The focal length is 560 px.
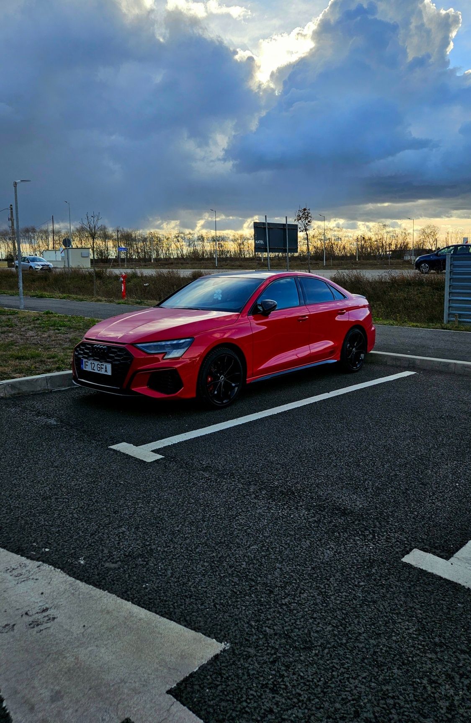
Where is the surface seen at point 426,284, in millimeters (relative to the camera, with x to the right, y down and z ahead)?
(7880, -3197, 23047)

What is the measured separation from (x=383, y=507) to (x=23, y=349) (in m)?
7.21

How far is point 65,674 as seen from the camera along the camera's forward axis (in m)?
2.13

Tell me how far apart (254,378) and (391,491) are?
2784 millimetres

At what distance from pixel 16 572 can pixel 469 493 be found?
9.51 ft

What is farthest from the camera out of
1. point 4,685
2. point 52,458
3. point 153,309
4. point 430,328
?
point 430,328

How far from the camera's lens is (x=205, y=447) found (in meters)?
4.78

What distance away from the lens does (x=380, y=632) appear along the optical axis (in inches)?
93.9

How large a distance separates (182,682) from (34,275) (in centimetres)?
3840

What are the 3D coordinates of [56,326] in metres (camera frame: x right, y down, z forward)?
(-3.92, -0.77, 12.26)

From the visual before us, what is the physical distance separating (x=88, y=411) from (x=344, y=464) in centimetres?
290

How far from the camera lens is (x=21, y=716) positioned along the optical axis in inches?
76.6

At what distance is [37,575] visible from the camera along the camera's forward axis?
2.80 m

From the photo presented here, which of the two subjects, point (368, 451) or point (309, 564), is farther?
point (368, 451)

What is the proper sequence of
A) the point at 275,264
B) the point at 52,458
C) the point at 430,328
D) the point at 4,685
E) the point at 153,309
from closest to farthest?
the point at 4,685, the point at 52,458, the point at 153,309, the point at 430,328, the point at 275,264

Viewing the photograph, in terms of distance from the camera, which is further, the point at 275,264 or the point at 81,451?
the point at 275,264

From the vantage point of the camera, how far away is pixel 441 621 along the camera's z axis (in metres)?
2.47

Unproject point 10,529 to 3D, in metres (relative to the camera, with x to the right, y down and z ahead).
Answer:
(-1.33, 0.99, 3.29)

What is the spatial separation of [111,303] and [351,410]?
15419 mm

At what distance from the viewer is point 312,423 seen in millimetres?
5492

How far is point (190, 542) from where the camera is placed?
3146 mm

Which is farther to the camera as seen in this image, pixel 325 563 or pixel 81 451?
pixel 81 451

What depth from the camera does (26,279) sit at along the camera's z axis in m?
36.3
